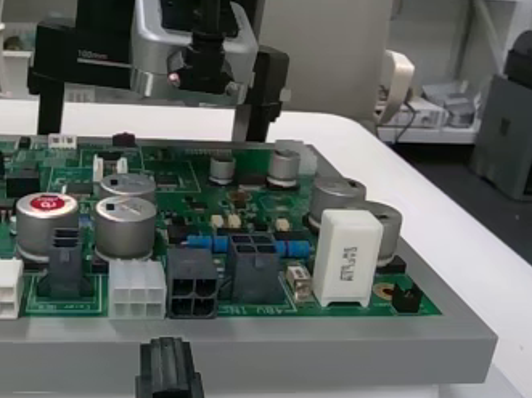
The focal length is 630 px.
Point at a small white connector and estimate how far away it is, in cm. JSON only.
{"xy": [132, 289], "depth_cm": 16.0}
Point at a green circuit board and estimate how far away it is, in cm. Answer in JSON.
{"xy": [184, 185], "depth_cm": 24.6}
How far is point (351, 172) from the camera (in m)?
0.73
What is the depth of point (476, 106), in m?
2.95
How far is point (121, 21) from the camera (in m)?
0.26
